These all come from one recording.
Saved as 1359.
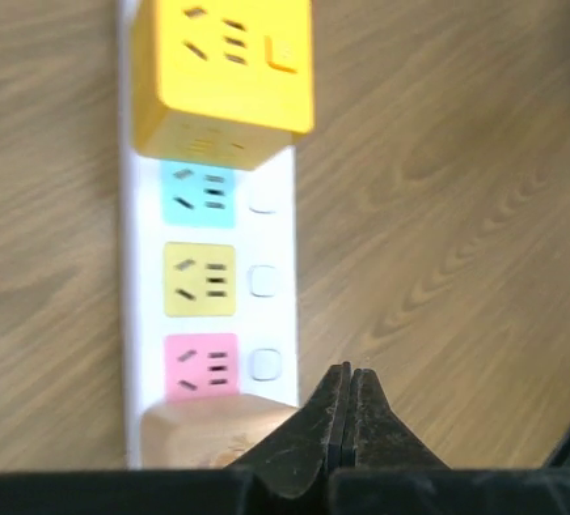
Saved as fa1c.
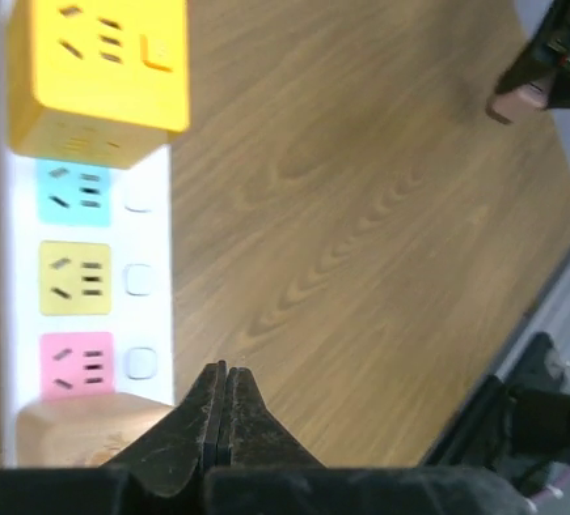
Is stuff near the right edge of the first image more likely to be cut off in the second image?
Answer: no
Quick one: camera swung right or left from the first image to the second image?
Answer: right
